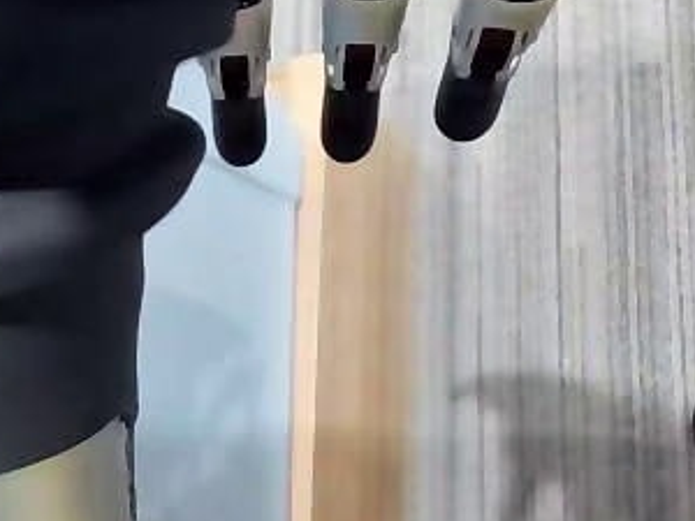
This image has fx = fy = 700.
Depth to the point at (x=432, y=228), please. 65.5 centimetres
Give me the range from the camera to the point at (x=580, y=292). 60.1 centimetres
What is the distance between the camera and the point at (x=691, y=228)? 58.8 centimetres
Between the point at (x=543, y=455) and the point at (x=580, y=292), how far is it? 13.4 centimetres
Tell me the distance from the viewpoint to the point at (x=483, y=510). 58.4 centimetres
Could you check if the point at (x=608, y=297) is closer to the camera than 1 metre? yes
